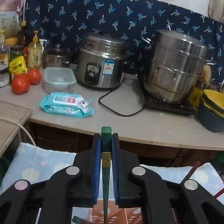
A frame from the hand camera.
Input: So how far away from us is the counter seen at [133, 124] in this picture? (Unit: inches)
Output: 25 inches
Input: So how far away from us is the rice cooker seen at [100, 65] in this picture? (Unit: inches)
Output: 30 inches
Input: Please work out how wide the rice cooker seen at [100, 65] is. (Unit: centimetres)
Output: 23 centimetres
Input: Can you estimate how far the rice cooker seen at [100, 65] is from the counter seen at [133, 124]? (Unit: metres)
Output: 0.31 metres
